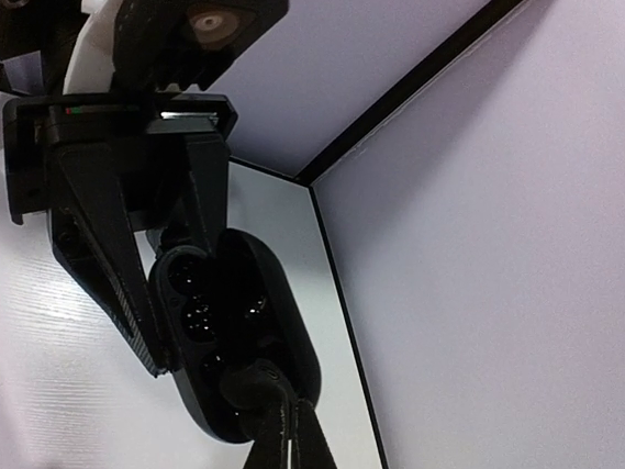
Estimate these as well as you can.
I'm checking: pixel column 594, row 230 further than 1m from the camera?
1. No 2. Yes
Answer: 1
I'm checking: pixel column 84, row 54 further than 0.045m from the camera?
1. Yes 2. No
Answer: 1
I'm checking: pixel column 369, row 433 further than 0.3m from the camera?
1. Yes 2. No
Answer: 1
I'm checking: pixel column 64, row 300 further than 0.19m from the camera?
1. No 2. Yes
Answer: 2
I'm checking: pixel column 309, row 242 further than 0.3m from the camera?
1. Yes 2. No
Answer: 1
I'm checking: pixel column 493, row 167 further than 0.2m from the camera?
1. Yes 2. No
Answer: 1
